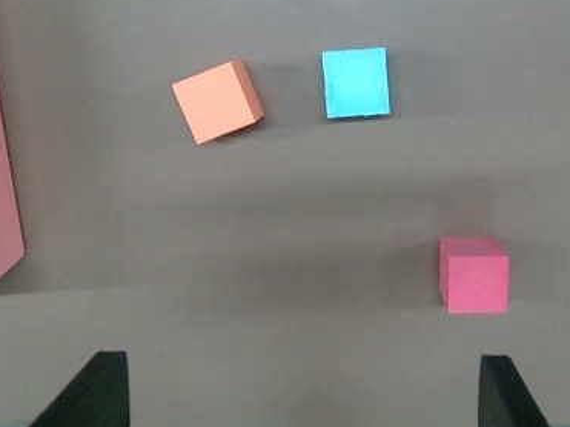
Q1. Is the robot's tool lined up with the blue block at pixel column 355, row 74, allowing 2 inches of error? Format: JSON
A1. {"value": false}

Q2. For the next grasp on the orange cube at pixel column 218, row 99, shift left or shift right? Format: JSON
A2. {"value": "left"}

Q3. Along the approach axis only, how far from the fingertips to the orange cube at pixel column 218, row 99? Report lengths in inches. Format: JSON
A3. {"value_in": 15.4}

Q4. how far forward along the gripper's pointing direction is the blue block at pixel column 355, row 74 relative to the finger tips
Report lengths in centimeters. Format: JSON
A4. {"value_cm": 39.4}

